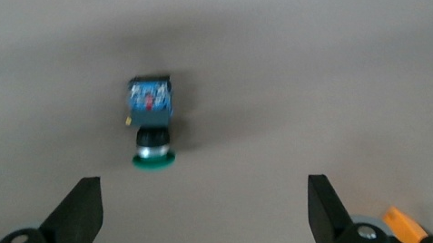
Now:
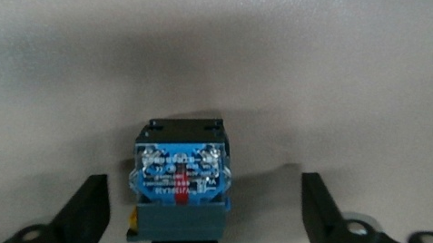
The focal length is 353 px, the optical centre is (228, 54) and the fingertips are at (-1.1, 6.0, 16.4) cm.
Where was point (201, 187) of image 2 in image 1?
[157, 102]
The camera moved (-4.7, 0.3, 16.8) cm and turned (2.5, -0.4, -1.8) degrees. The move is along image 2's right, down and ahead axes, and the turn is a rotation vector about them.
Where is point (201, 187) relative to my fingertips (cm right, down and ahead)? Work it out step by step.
Same point in image 1: (157, 102)
Lens distortion: small
Corrected for the turn = (157, 102) rotated by (-2.5, 0.4, 1.8) degrees = (157, 115)
Disparity in y = 115 − 187 = -72 px
Pixels from centre = 115 − 54 = 61 px
Depth = (focal length × move down − pixels from centre × move ahead) / disparity = (353 × 0.3 − 61 × 16.8) / (-72) = (105.9 − 1024.8) / (-72) = -918.9 / (-72) = 12.8 cm
Right of the camera = (x − centre x) × depth / focal length = (201 − 228) × 12.8 / 353 = -1.0 cm
Down from the camera = (y − centre y) × depth / focal length = (187 − 54) × 12.8 / 353 = 4.8 cm
Offset = (right, down, depth) − fingertips = (-1.0, 4.8, 12.8) − (-1.1, 6.0, 16.4) = (0.1, -1.2, -3.6) cm
Between the fingers? maybe
